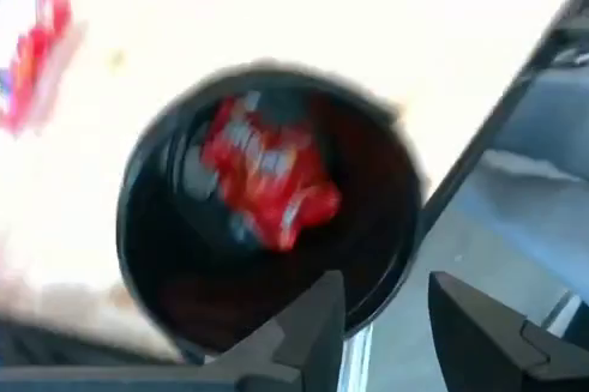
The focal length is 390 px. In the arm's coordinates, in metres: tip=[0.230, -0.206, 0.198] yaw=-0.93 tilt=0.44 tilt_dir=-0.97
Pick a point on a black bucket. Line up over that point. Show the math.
Black bucket: pixel (182, 288)
Spot straight below the gripper: (257, 164)
Offset right in the image ~ -0.056 m
Offset up in the image ~ -0.047 m
Image right, in the arm's axes = (cos(yaw), sin(yaw)) = (cos(-0.93), sin(-0.93)) = (0.598, -0.802)
Image up, in the arm's axes = (-sin(yaw), cos(yaw)) = (0.802, 0.598)
Move = offset right * image right + offset up * image up = -0.056 * (0.598, -0.802) + (-0.047) * (0.802, 0.598) = (-0.071, 0.017) m
New position = tip + move = (0.230, -0.206) + (-0.071, 0.017) = (0.159, -0.189) m
Length of the move = sqrt((-0.071)**2 + 0.017**2) = 0.073 m
Lined up already (within 0.02 m)? 0.073 >= 0.02, so no
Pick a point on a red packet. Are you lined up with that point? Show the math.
Red packet: pixel (14, 28)
Spot straight below the gripper: (257, 164)
Offset right in the image ~ -0.117 m
Offset up in the image ~ 0.079 m
Image right, in the arm's axes = (cos(yaw), sin(yaw)) = (cos(-0.93), sin(-0.93)) = (0.598, -0.802)
Image up, in the arm's axes = (-sin(yaw), cos(yaw)) = (0.802, 0.598)
Move = offset right * image right + offset up * image up = -0.117 * (0.598, -0.802) + 0.079 * (0.802, 0.598) = (-0.007, 0.141) m
New position = tip + move = (0.230, -0.206) + (-0.007, 0.141) = (0.223, -0.065) m
Length of the move = sqrt((-0.007)**2 + 0.141**2) = 0.141 m
Lined up (within 0.02 m)? 0.141 >= 0.02, so no
